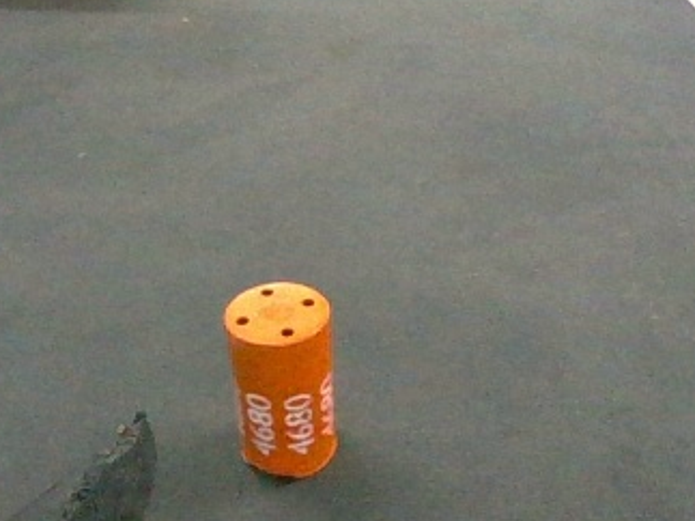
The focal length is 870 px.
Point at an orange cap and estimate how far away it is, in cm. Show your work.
Position in the image: (276, 321)
Edge pixels: (275, 282), (285, 474)
Size in pixels = sqrt((285 - 275)**2 + (474 - 282)**2) = 192 px
Actual size ~ 8.6 cm
Depth = focal length * actual size / size in pixels = 870 * 8.6 / 192 = 39.0 cm
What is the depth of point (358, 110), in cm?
80.7
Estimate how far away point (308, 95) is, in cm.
83.8
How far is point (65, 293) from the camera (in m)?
0.53
